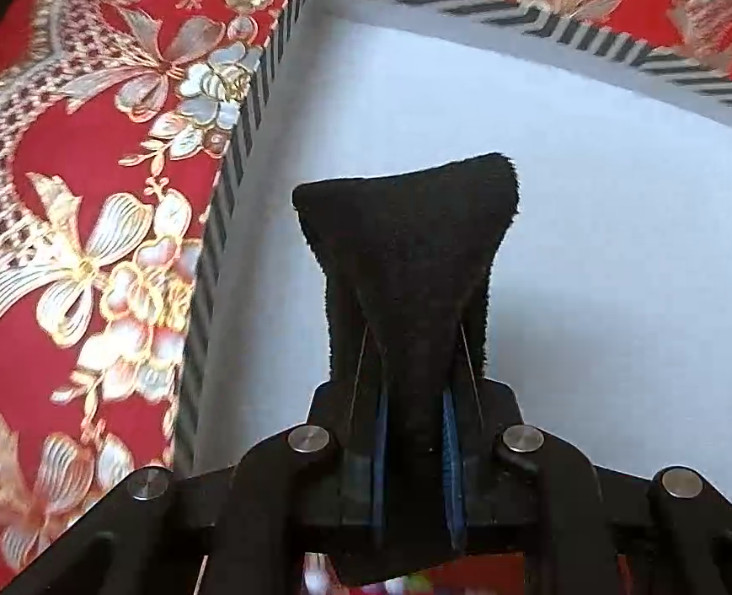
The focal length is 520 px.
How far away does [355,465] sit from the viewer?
7.9 centimetres

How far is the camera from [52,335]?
184 mm

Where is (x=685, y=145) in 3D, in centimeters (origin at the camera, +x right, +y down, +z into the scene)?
(18.0, -8.1, 24.4)

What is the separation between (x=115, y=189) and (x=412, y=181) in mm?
145

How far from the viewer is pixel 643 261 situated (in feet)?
0.723

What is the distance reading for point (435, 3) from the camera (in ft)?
0.709

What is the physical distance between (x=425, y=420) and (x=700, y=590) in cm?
6.5

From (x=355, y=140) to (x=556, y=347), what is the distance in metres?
0.123

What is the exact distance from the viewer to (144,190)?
20.4 cm

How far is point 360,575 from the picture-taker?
108 mm

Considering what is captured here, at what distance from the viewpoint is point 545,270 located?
21.3 centimetres

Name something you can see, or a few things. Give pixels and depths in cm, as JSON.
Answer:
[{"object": "black velvet pouch", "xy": [408, 247], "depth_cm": 11.5}, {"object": "white tray", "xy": [627, 206], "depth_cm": 22.7}]

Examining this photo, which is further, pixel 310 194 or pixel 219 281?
pixel 219 281

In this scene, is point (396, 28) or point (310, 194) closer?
point (310, 194)

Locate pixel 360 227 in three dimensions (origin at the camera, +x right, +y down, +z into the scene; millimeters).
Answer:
(-1, -16, 118)

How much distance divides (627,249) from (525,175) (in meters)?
0.060

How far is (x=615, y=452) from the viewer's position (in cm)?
19.6

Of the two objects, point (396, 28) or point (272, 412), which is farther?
point (396, 28)
